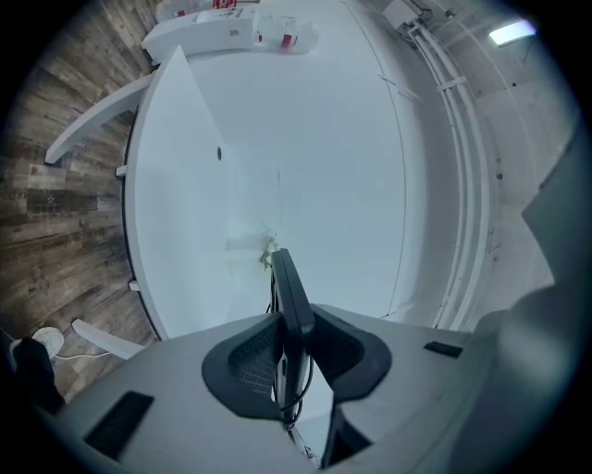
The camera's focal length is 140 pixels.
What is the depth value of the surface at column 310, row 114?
784 millimetres
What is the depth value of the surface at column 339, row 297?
1081 millimetres
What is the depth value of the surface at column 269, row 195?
824 millimetres
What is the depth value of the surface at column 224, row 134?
689 millimetres
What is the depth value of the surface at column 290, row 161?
819 millimetres
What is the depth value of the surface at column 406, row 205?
1115 millimetres
